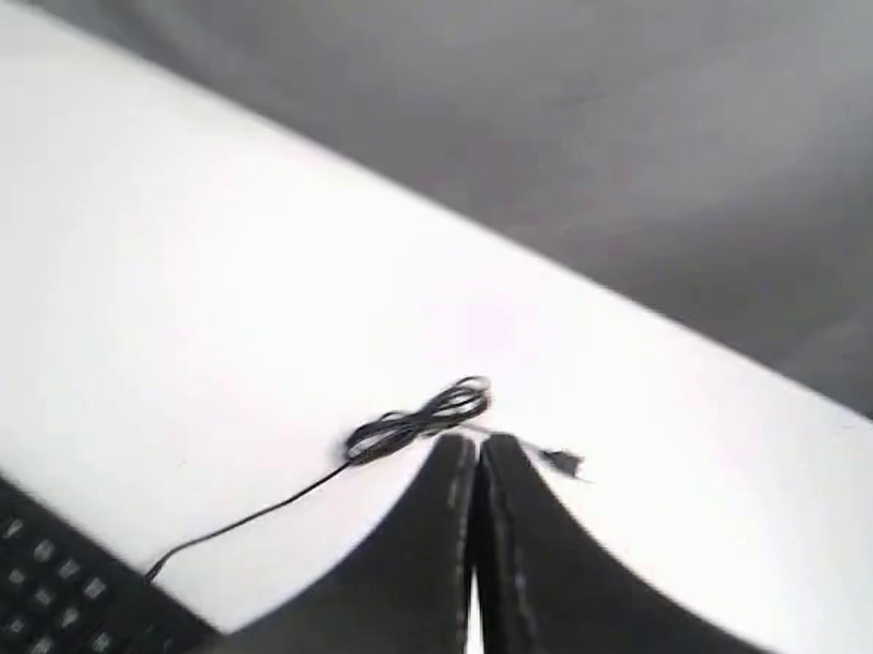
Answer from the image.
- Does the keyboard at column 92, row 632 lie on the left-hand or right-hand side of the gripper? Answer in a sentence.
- From the hand's current position, the keyboard at column 92, row 632 is to the left.
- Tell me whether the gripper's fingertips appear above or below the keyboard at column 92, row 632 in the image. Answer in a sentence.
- In the image, the gripper's fingertips are above the keyboard at column 92, row 632.
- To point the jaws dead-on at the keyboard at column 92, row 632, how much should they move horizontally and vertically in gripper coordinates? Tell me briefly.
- The gripper should go 20.8 centimetres left and 23.0 centimetres down.
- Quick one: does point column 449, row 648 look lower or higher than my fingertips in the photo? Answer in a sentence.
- In the photo, point column 449, row 648 appears lower than the fingertips.
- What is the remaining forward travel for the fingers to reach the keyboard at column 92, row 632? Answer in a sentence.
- Ignoring sideways offset, the keyboard at column 92, row 632 is ahead of the fingertips along the gripper's axis by 22.1 centimetres.
